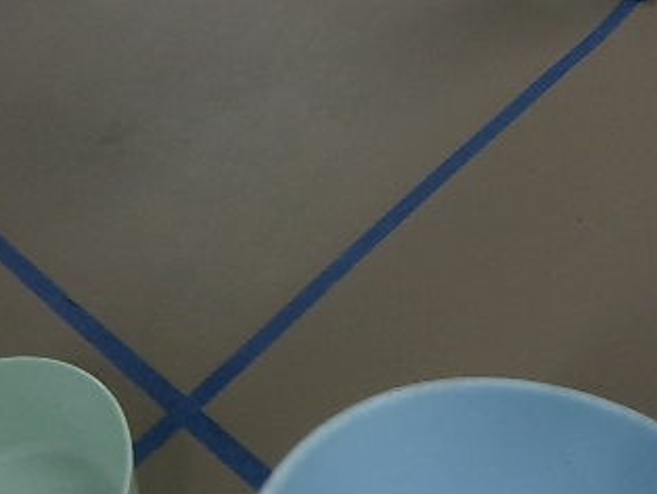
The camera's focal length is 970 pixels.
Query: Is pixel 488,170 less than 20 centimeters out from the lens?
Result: No.
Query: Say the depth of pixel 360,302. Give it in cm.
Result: ~44.1 centimeters.
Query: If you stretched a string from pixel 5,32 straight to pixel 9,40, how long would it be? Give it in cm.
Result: ~1.2 centimeters.
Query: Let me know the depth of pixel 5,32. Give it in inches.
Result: ~26.1 inches.
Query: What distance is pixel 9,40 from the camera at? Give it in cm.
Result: ~65.4 centimeters.
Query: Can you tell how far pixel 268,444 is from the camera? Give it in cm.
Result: ~40.0 centimeters.
